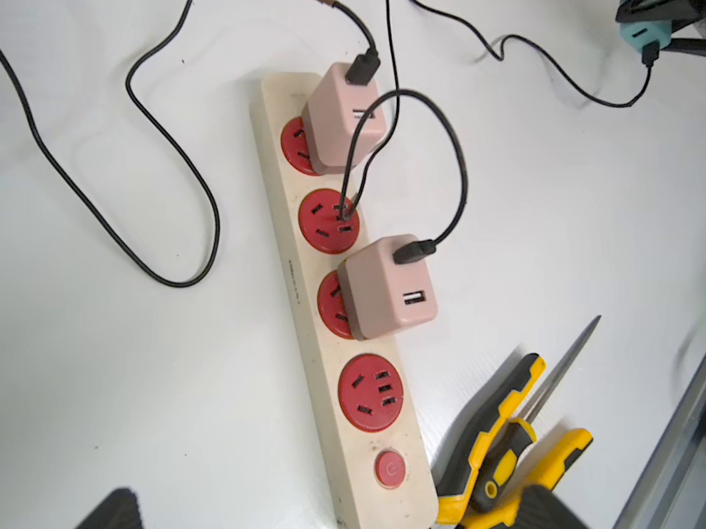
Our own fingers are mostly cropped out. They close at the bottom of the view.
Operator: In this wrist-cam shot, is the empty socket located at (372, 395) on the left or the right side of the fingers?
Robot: Right.
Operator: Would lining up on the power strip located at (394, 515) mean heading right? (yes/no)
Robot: Yes.
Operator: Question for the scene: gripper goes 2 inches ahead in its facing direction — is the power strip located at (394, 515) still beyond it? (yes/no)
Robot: Yes.
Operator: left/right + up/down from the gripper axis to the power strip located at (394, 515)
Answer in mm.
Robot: 31 millimetres to the right and 125 millimetres down.
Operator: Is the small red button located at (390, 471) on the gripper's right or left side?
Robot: Right.
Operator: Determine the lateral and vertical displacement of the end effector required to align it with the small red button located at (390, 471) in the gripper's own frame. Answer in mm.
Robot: 29 millimetres to the right and 111 millimetres down.
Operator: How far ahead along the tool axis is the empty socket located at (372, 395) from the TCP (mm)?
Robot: 121 millimetres.
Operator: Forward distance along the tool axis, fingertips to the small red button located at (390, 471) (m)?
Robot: 0.099 metres.
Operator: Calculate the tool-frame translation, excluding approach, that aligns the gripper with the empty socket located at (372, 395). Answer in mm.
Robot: 22 millimetres to the right and 86 millimetres down.
